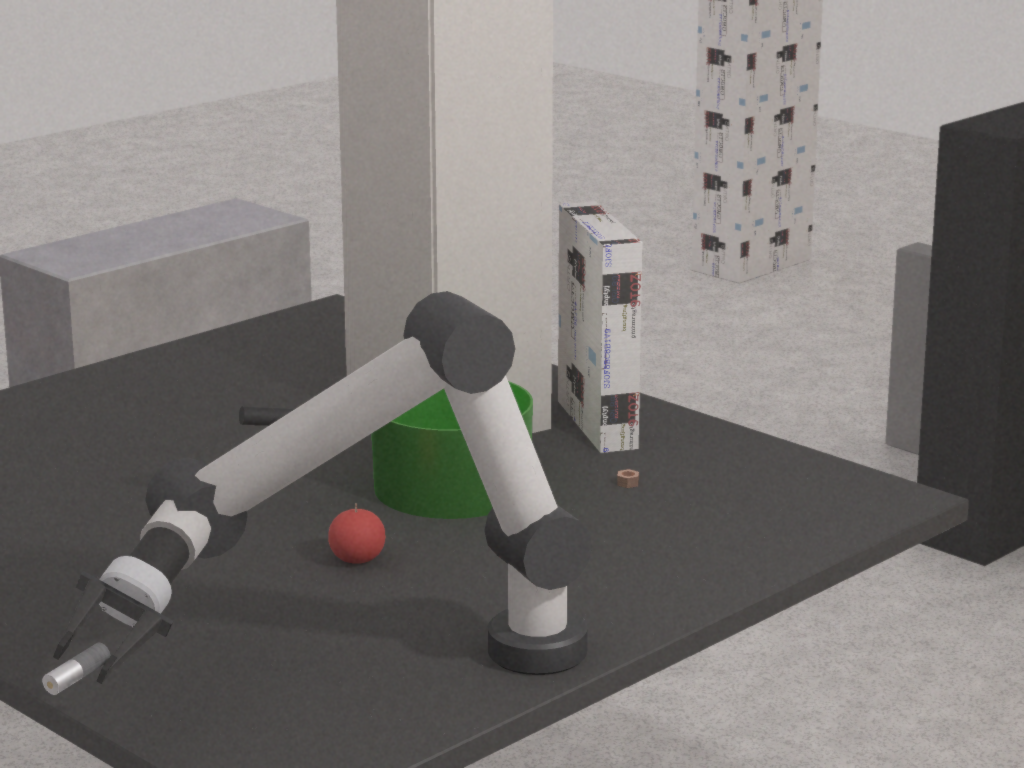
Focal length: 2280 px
farther from lens, the box at pixel 599,325 or point 492,390	box at pixel 599,325
farther from lens, the nut at pixel 628,478 or the battery at pixel 76,668	nut
farther from lens, point 959,491 or point 738,539	point 959,491
point 361,554 z distance from camera (m)	2.59
